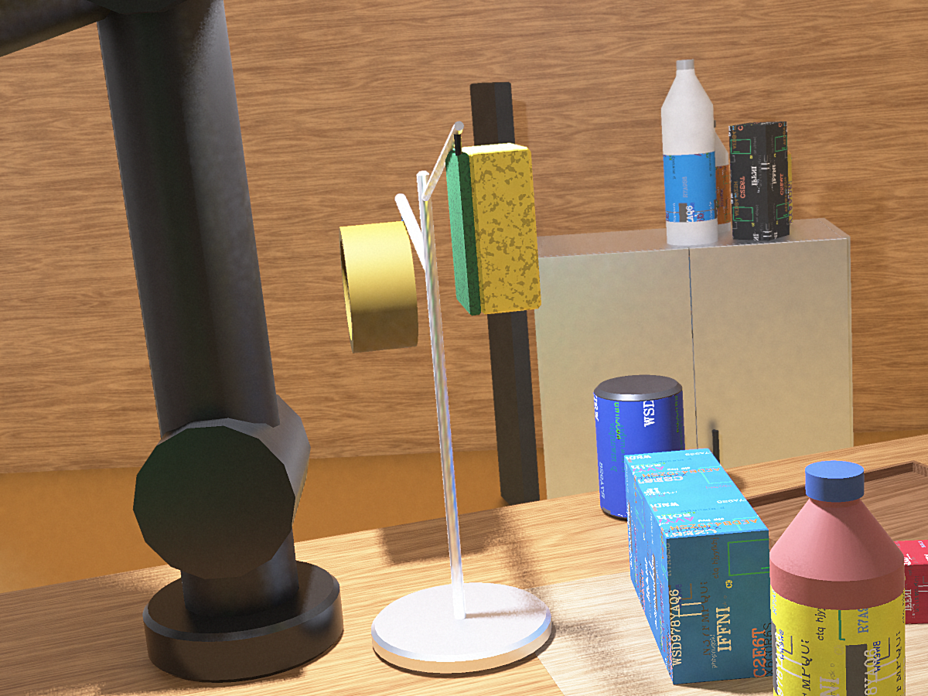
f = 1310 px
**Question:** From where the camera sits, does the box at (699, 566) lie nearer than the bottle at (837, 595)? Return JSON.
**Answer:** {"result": false}

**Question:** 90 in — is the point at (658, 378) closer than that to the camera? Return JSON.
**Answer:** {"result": true}

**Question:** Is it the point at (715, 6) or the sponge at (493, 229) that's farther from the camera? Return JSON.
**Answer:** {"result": "point at (715, 6)"}

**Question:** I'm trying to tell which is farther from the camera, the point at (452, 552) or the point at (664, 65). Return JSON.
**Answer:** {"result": "point at (664, 65)"}

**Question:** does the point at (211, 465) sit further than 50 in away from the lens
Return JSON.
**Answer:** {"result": false}

